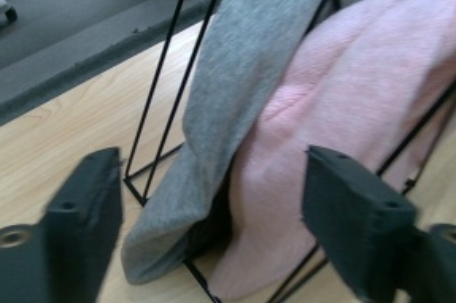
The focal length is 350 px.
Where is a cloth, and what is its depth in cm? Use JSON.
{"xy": [385, 54], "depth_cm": 11.4}
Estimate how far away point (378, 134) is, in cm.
11.6
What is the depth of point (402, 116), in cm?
11.3
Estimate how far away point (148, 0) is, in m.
1.626
